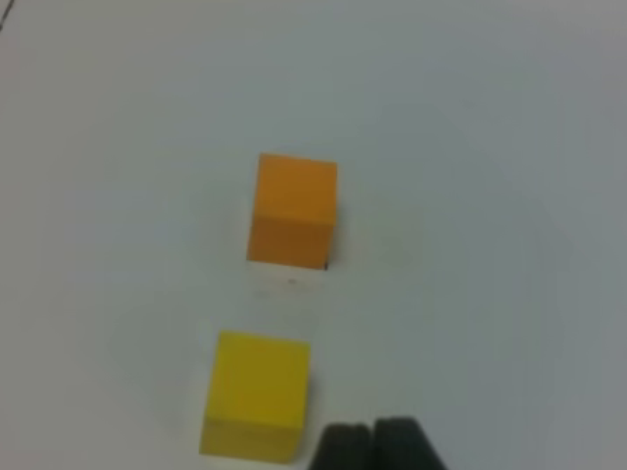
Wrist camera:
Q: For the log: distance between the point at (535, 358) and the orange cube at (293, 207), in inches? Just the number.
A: 5.8
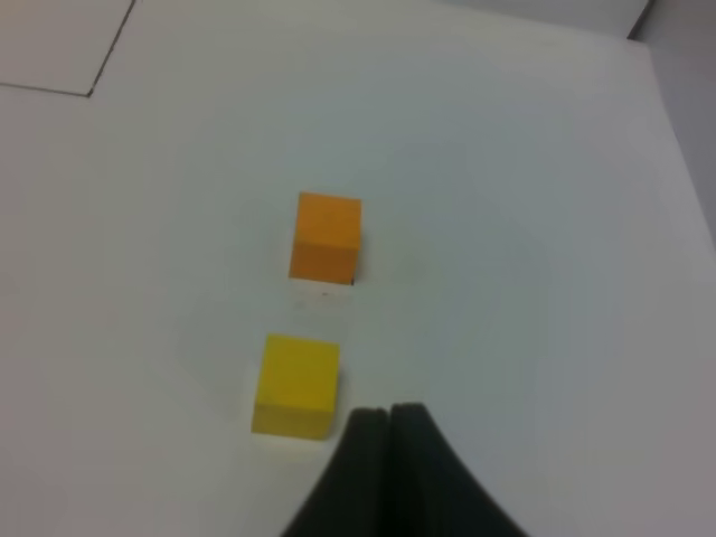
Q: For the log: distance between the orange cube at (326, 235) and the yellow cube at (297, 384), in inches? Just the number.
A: 4.0
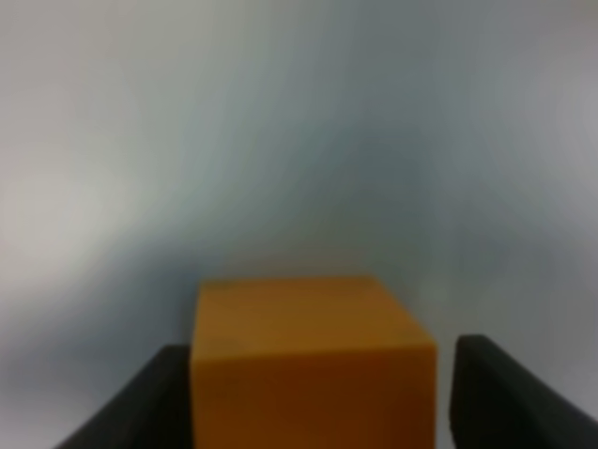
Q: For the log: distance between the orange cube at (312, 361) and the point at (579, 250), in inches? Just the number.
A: 3.3
